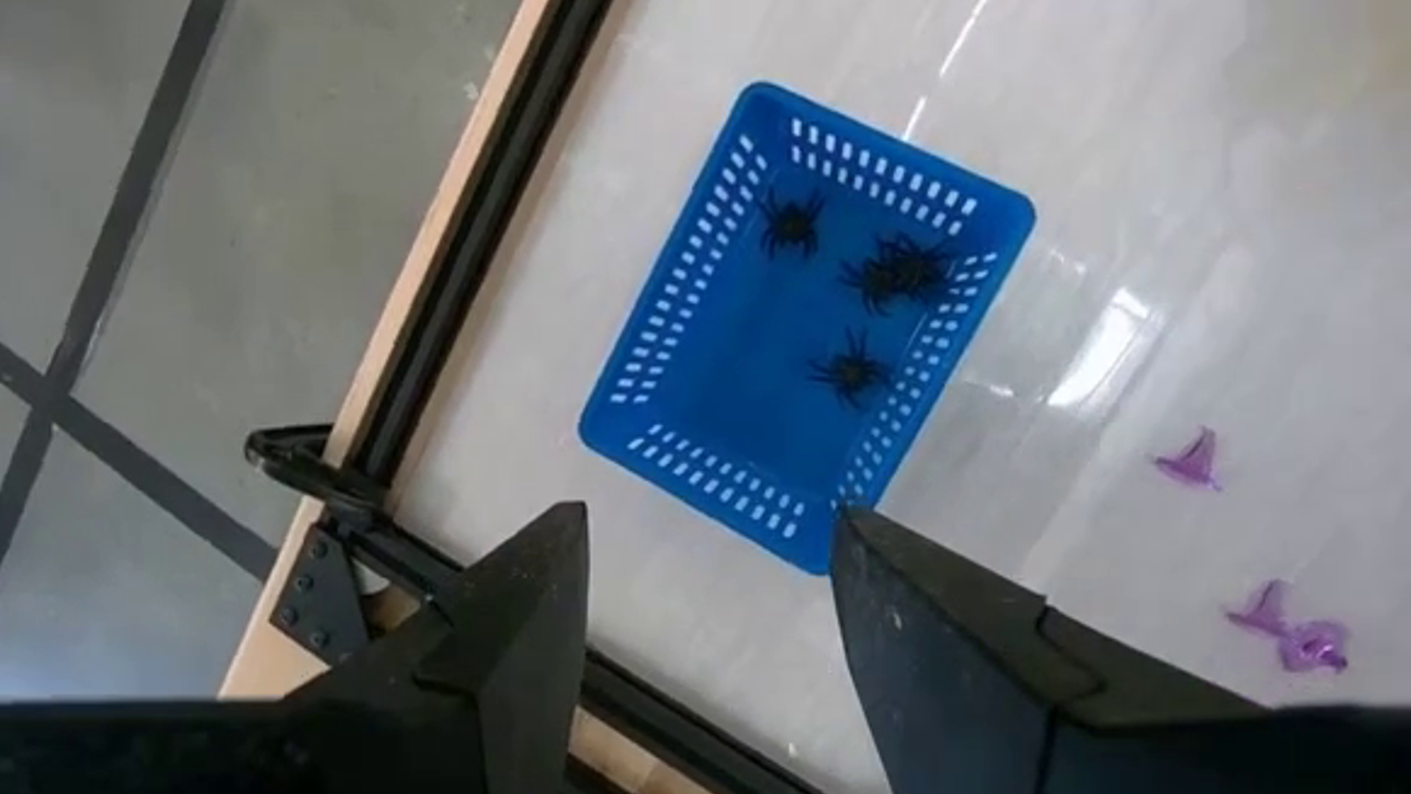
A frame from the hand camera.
true width of the blue basket at (805, 329): 11 centimeters
